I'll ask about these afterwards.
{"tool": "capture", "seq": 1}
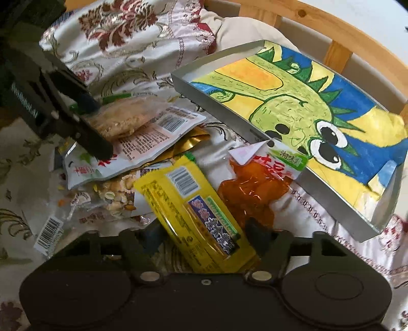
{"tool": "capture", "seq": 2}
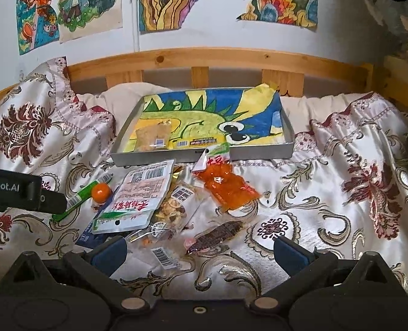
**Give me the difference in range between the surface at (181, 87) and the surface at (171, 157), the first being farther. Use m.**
~0.202 metres.

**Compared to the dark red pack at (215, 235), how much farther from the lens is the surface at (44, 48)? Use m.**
~0.354 metres.

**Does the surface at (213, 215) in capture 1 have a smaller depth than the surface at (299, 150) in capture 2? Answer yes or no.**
Yes.

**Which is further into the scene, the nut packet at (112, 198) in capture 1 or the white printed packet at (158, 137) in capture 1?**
The white printed packet.

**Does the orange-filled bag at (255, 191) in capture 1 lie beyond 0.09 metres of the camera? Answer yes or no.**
Yes.

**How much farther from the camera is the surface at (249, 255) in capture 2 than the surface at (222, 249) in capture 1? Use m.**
0.074 metres.

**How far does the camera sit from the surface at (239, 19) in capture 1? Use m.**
~0.338 metres.

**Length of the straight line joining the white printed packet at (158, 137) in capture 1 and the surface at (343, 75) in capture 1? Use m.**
~0.374 metres.

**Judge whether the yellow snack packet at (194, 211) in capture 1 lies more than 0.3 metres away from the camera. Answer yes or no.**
No.

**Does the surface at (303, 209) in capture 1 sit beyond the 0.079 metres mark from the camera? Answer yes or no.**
Yes.

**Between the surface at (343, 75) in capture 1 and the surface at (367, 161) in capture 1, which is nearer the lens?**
The surface at (367, 161) in capture 1.

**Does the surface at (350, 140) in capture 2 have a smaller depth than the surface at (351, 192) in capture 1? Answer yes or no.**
No.

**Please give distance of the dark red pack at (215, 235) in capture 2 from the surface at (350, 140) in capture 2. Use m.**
~0.328 metres.

